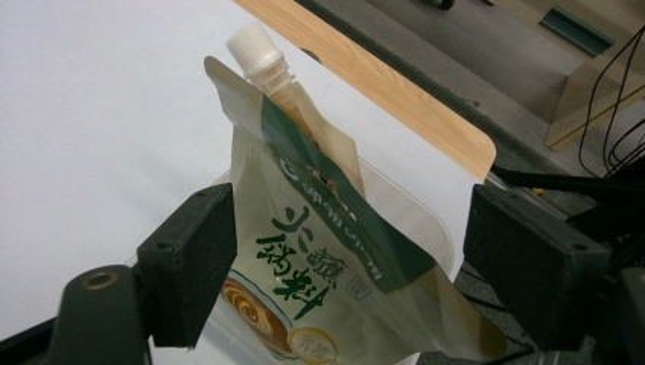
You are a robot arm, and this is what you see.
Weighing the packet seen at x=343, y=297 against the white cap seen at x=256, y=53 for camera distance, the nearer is the white cap.
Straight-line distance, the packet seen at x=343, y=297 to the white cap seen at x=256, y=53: 4 inches.
